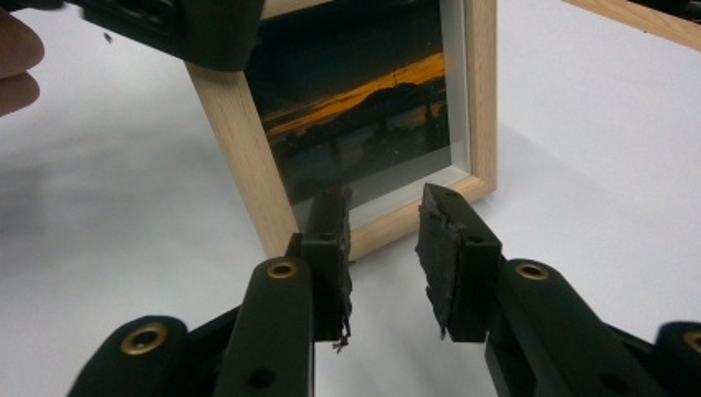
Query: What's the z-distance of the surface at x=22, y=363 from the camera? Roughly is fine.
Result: About 15 cm
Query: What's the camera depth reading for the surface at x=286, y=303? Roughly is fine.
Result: About 6 cm
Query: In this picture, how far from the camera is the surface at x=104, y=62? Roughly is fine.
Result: About 29 cm
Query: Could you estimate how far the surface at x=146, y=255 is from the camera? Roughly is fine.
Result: About 18 cm
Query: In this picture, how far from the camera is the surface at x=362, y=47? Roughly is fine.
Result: About 14 cm
